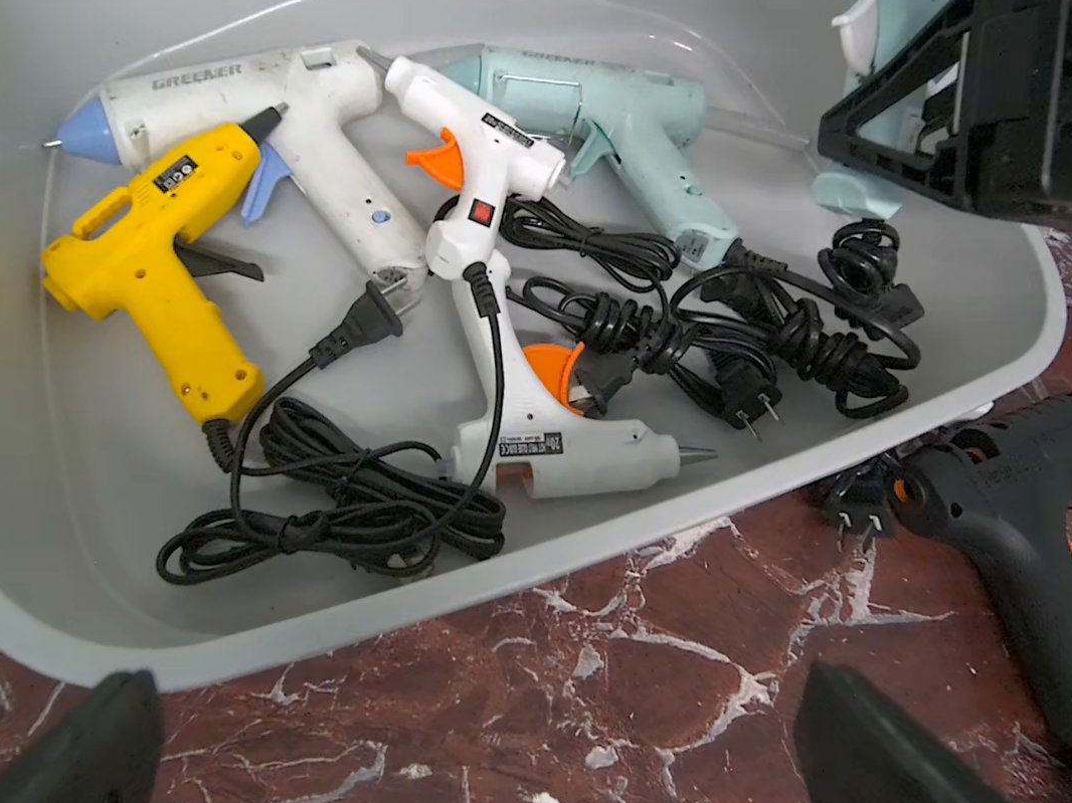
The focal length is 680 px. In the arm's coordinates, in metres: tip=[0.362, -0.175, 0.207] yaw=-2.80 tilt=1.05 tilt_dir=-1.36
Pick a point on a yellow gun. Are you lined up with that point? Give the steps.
Yellow gun: at (114, 268)
Spot straight below the gripper: (366, 741)
Gap right in the picture: about -0.125 m
Gap up in the picture: about 0.163 m
Picture right, in the arm's axes = (cos(yaw), sin(yaw)) = (cos(-2.80), sin(-2.80)) = (-0.942, -0.335)
Picture up, in the arm's axes = (-sin(yaw), cos(yaw)) = (0.335, -0.942)
Move = gap right * picture right + gap up * picture up = -0.125 * (-0.942, -0.335) + 0.163 * (0.335, -0.942) = (0.172, -0.112) m
New position = tip + move = (0.362, -0.175) + (0.172, -0.112) = (0.534, -0.287) m
Length of the move = sqrt(0.172^2 + (-0.112)^2) = 0.205 m
Lined up (within 0.02 m)? 0.205 >= 0.02, so no
